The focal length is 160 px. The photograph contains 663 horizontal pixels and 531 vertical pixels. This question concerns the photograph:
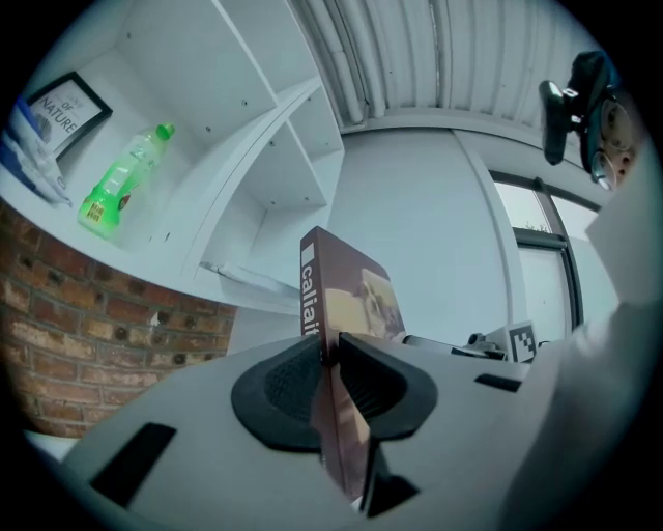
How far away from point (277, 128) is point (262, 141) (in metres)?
0.054

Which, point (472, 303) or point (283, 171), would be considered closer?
point (283, 171)

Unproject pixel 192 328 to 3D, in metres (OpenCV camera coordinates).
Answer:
(-0.395, 0.189, 0.339)

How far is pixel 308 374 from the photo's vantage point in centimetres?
9.0

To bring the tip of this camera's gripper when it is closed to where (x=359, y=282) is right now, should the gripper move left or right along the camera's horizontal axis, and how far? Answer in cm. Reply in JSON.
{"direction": "right", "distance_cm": 2.1}

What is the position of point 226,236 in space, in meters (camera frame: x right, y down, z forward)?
(-0.295, -0.071, 0.392)

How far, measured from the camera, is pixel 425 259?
62.5 cm

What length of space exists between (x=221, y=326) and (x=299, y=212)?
1.496ft

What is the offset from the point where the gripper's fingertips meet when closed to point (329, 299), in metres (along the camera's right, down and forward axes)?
(-0.009, -0.023, 0.016)

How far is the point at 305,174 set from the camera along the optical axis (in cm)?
35.6

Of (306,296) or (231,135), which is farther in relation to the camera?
(231,135)

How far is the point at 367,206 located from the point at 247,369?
866mm

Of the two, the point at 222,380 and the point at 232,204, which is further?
the point at 232,204

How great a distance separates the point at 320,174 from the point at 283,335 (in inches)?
20.93

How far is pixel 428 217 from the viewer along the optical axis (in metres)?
0.690

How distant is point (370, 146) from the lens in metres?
1.013

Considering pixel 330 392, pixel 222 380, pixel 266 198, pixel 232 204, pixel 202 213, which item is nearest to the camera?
pixel 222 380

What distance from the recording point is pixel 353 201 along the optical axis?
85.5cm

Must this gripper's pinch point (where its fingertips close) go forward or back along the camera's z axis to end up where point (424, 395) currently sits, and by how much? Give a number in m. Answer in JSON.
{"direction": "back", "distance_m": 0.068}

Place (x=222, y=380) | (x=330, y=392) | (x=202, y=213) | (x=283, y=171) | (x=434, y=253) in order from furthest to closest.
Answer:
(x=434, y=253), (x=283, y=171), (x=202, y=213), (x=330, y=392), (x=222, y=380)

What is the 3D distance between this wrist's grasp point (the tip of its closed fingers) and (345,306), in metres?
0.026

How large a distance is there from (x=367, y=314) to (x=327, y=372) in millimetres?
63

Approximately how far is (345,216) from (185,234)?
2.560 ft

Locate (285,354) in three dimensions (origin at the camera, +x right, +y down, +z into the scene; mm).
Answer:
(-26, 53, 80)

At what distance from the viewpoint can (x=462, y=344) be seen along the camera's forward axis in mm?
454

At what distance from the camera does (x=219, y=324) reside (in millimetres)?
425

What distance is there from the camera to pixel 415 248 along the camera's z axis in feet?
2.154
